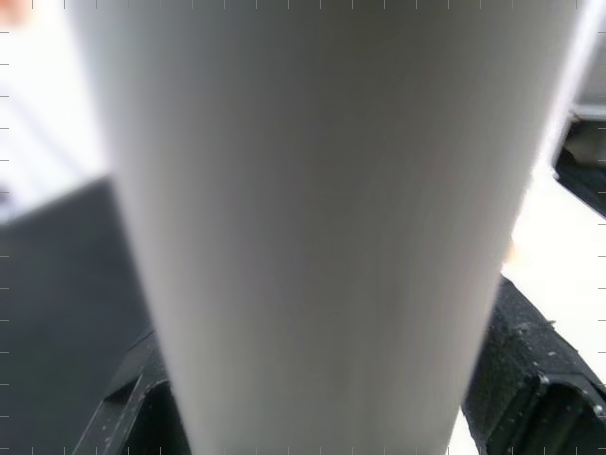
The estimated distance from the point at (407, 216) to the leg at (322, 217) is 0.4 inches.
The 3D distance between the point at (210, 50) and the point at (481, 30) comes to 1.1 inches.
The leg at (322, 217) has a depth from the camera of 1.8 inches.
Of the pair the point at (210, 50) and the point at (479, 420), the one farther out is the point at (479, 420).
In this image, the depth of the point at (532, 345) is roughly 2.4 inches.
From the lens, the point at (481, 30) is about 1.5 inches away.
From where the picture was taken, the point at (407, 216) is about 1.8 inches away.
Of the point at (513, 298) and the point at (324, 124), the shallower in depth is the point at (324, 124).
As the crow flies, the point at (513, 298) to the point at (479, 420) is 0.9 inches.
